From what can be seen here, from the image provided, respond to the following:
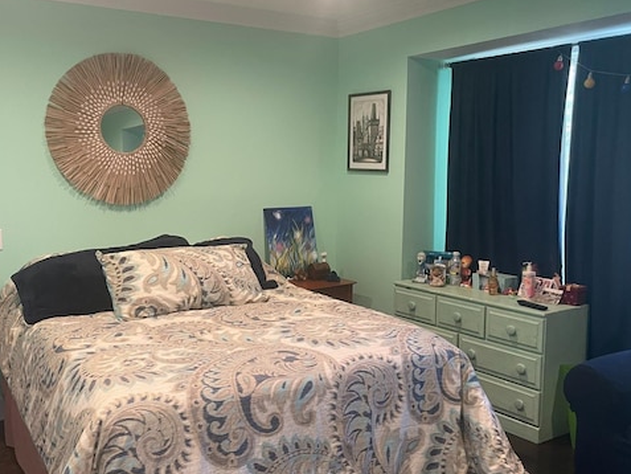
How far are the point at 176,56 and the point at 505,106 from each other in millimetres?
1991

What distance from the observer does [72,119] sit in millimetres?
3494

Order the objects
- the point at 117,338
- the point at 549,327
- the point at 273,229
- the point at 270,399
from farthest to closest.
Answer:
1. the point at 273,229
2. the point at 549,327
3. the point at 117,338
4. the point at 270,399

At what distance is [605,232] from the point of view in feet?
11.2

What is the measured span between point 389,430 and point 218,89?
251 cm

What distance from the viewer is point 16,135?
3.35 m

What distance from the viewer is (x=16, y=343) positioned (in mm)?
2839

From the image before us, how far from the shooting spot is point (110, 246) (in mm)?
3709

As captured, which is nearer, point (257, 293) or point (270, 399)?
point (270, 399)

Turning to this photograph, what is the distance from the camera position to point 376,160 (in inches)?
168

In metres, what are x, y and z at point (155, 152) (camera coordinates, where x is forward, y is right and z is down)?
(3.79, -0.97, -0.51)

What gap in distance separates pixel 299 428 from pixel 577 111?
2350mm

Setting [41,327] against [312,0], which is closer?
[41,327]

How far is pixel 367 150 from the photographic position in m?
4.32

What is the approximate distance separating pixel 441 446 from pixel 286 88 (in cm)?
269

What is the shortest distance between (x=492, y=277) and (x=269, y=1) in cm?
210

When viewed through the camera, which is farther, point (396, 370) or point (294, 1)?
point (294, 1)

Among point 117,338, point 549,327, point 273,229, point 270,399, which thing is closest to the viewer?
point 270,399

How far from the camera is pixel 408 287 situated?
13.1 ft

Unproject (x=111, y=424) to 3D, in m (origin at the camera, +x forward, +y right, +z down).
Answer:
(1.89, -0.62, 0.57)

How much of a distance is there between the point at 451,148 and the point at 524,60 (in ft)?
2.35

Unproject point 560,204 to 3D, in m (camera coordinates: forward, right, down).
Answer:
(3.65, 1.36, -0.18)

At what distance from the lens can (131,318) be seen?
287 cm
